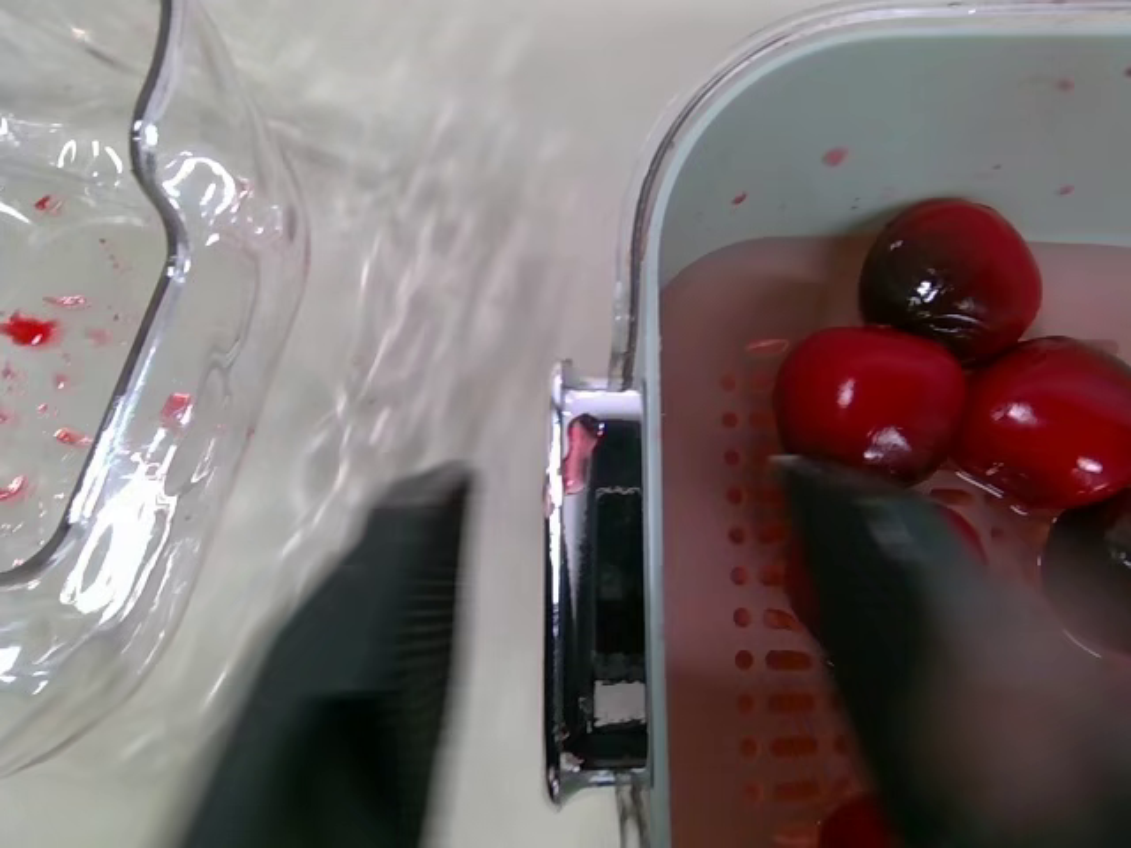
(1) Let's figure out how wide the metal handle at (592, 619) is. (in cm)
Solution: 1.2 cm
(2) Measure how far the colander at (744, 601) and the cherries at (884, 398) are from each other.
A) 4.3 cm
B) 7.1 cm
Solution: A) 4.3 cm
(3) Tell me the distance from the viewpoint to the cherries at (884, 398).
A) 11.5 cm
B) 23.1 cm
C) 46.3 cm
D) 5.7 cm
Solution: A) 11.5 cm
